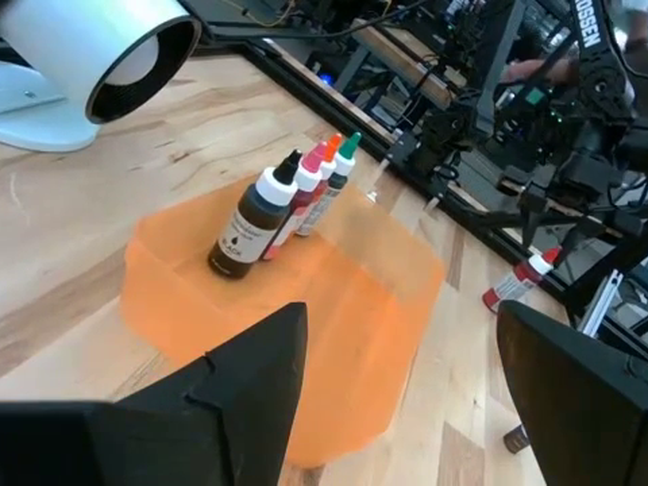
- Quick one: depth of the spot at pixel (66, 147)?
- 379 millimeters
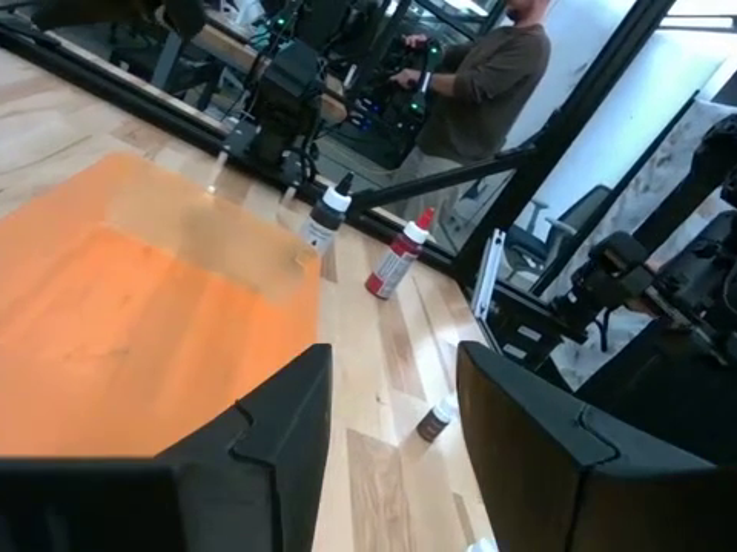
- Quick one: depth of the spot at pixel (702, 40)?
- 3457 millimeters
